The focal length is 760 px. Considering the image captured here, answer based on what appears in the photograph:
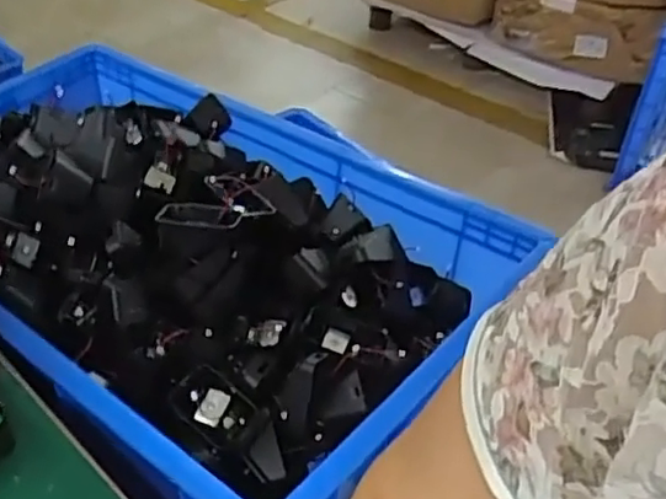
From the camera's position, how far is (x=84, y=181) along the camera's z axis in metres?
0.636

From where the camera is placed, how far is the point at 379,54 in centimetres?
229.2

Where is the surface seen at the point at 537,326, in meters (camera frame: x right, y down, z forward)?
(0.063, 0.025, 0.254)

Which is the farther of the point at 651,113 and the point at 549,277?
the point at 651,113

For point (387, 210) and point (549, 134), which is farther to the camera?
point (549, 134)

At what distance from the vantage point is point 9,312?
22.87 inches

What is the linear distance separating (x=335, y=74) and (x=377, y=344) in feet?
5.410

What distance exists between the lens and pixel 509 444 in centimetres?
25.7

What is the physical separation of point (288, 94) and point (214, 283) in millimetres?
1681

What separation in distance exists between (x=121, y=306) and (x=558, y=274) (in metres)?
0.451

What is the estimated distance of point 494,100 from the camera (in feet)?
6.927

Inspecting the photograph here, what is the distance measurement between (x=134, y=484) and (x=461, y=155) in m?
1.400

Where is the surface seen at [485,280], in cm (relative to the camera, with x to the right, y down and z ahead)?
(13.7, 3.0, 73.0)

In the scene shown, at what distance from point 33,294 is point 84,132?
0.529ft

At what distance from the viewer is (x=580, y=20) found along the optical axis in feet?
6.255

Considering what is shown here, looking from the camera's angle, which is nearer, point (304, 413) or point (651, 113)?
point (304, 413)

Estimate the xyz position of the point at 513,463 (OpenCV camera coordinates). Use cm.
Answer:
(5.8, 7.1, 25.8)

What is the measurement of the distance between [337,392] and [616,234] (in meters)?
0.396

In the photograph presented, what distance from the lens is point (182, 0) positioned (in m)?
2.490

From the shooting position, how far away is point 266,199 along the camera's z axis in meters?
0.712

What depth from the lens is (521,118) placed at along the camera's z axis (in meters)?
2.077

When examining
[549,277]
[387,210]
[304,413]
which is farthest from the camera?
[387,210]

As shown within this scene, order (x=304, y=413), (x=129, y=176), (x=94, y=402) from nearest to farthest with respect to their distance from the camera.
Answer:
(x=94, y=402)
(x=304, y=413)
(x=129, y=176)
